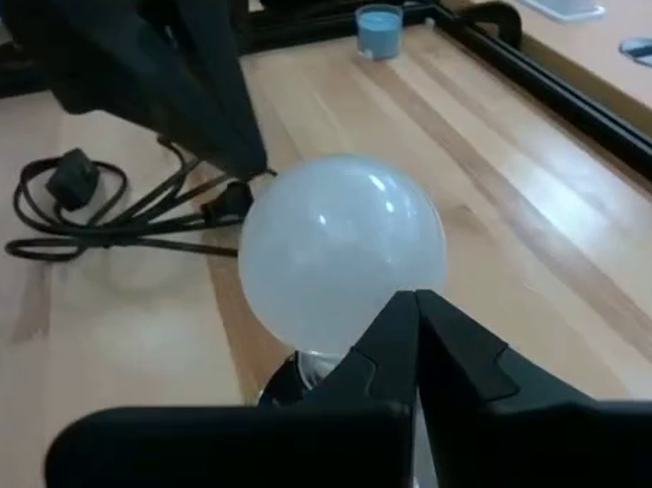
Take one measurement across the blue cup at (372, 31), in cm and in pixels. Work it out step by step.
Real size: about 4.7 cm
Endpoints: (357, 31), (401, 31)
Apparent size = 401 - 357 = 44 px
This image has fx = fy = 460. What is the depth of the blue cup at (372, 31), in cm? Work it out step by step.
Depth = focal length * real size / apparent size = 460 * 4.7 / 44 = 49.1 cm
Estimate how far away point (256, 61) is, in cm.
49.3
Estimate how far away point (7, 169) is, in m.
0.358
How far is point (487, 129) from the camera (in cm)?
41.1
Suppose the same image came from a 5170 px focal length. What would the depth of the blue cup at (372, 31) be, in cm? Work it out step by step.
Depth = focal length * real size / apparent size = 5170 * 4.7 / 44 = 552.2 cm
